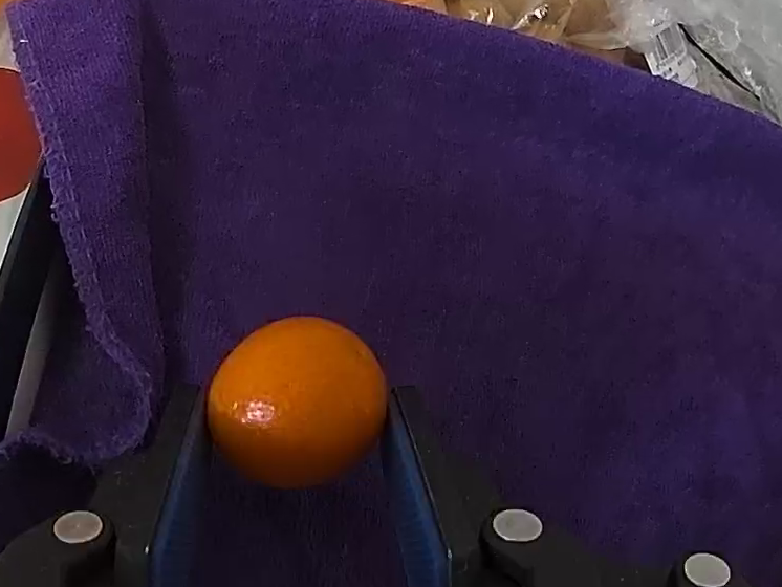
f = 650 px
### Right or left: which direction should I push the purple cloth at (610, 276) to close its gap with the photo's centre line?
Left

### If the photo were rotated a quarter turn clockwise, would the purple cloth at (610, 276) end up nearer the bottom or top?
Bottom

